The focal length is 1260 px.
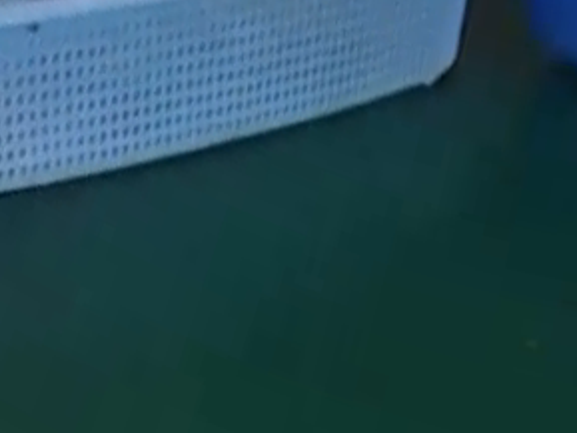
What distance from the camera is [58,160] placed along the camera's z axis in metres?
0.503

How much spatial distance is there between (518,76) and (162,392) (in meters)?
0.232

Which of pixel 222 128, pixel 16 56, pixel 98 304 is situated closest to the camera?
pixel 16 56

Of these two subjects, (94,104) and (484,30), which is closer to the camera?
(94,104)

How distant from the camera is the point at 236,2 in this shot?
0.492m

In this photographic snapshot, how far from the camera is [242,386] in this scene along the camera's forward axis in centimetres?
60.7

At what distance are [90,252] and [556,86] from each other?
0.234 m

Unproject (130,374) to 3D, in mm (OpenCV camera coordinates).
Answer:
(-79, 79, 632)

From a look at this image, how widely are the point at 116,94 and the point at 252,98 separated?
67 millimetres

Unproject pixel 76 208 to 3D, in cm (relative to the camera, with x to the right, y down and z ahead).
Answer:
(-10.0, -0.4, 59.3)

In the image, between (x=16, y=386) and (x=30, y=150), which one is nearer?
(x=30, y=150)

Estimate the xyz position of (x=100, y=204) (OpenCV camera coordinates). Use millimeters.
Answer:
(-87, -6, 584)

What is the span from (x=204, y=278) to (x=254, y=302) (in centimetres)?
2.7

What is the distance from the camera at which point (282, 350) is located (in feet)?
1.965

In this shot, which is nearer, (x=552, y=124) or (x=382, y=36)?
(x=382, y=36)

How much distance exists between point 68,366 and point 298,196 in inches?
6.35

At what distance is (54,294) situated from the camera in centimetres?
62.8

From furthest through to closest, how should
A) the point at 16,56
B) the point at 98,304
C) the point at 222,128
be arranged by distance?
the point at 98,304, the point at 222,128, the point at 16,56

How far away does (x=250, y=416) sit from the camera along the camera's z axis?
2.016ft

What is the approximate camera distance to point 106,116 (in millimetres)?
501

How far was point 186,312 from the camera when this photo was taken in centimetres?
59.6

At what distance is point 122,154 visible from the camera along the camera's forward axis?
0.519 meters

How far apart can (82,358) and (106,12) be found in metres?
0.228
